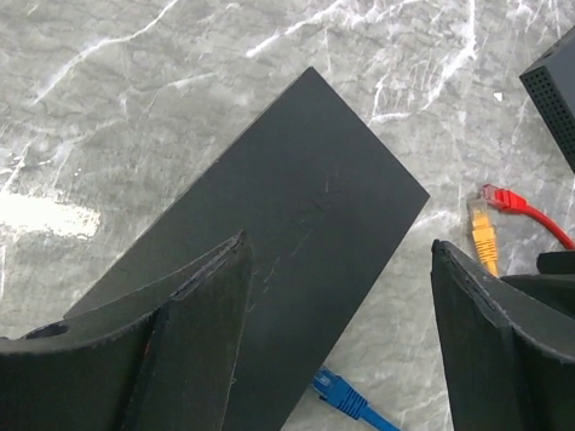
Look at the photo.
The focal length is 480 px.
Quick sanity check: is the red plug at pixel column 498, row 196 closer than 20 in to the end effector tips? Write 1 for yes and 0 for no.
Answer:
1
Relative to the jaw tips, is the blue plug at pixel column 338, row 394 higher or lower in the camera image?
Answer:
In the camera image, the blue plug at pixel column 338, row 394 appears lower than the jaw tips.
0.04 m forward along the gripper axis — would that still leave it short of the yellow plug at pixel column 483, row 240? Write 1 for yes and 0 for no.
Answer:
1
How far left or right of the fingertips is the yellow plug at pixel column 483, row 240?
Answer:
That's 8.5 cm right.
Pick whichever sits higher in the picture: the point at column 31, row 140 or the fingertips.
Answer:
In the picture, the point at column 31, row 140 appears higher than the fingertips.
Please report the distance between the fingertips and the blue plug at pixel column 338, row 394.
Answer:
About 11.4 cm straight-line.
